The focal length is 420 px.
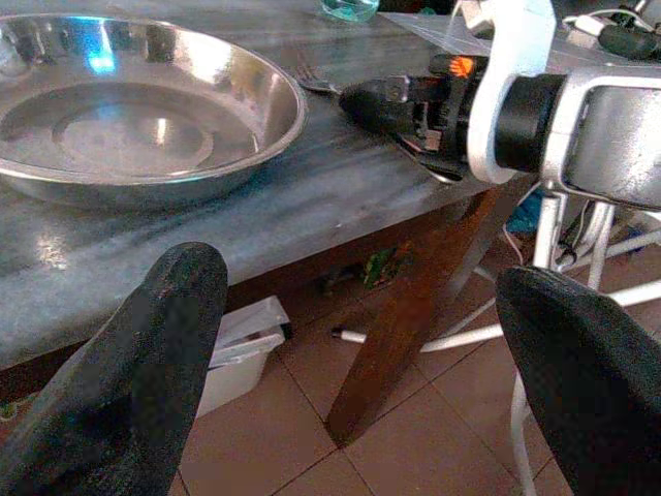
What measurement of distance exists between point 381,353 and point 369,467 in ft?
1.114

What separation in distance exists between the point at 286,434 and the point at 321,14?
71.1cm

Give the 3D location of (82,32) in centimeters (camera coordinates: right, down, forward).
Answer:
(-13.5, -11.6, 21.9)

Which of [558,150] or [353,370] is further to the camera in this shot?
[353,370]

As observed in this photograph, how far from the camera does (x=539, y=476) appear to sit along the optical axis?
833 millimetres

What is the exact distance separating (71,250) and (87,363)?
10.9cm

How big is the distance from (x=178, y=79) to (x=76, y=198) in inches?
5.01

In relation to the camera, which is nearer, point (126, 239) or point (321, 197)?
point (126, 239)

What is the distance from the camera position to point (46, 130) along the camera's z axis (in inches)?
7.70

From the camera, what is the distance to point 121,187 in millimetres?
138

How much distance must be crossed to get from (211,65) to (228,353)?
487 millimetres

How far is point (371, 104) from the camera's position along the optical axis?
0.805 feet

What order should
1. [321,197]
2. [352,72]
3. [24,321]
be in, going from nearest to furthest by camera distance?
1. [24,321]
2. [321,197]
3. [352,72]

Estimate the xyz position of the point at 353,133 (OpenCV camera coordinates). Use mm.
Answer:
(11, -72, 259)

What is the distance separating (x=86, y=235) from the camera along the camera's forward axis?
15.7 centimetres

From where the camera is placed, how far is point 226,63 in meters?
0.242

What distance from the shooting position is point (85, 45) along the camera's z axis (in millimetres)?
222

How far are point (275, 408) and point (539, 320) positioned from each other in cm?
82.3

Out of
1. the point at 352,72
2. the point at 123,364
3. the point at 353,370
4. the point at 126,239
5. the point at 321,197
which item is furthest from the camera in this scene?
the point at 353,370

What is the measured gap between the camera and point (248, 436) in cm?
78.3

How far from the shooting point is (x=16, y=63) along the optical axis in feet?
0.656

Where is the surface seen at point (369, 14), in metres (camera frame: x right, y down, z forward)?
(0.038, -0.271, 0.476)

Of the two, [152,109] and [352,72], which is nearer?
[152,109]
